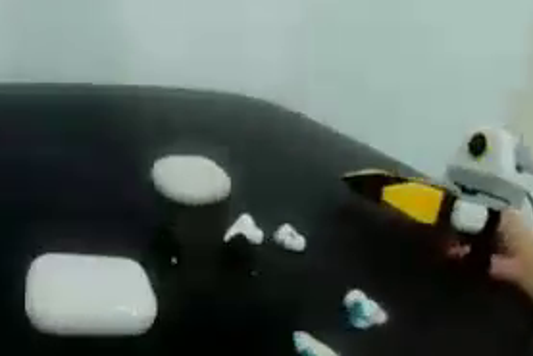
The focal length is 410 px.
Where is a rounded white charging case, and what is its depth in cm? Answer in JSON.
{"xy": [91, 293], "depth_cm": 16.4}
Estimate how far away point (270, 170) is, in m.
0.45
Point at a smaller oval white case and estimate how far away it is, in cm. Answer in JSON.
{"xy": [189, 178], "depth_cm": 30.0}
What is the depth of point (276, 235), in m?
0.29
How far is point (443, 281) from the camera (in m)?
0.31
